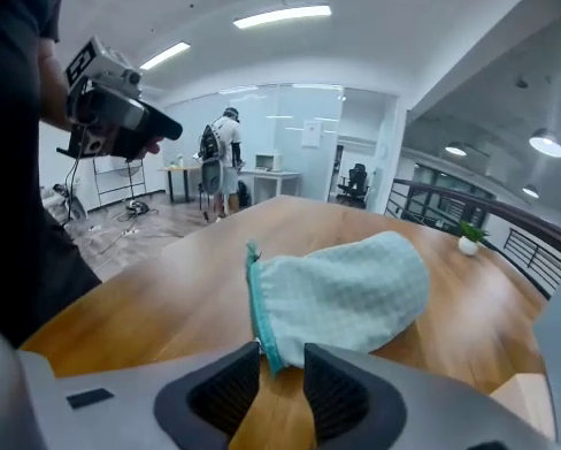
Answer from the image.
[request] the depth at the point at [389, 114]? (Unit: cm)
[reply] 281.1
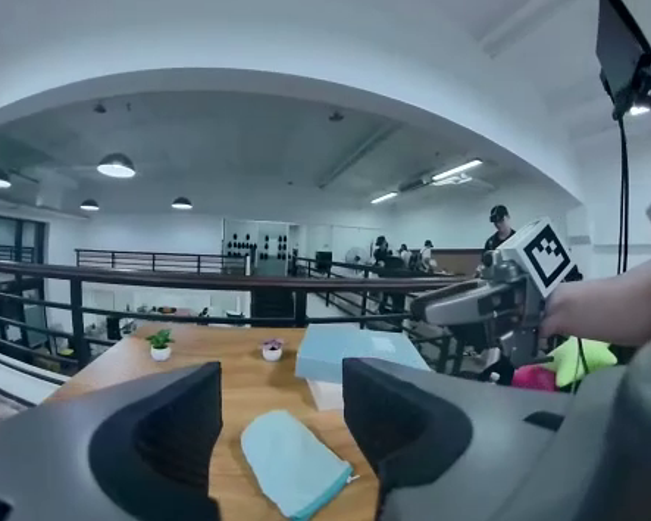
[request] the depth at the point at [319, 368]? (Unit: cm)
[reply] 49.8
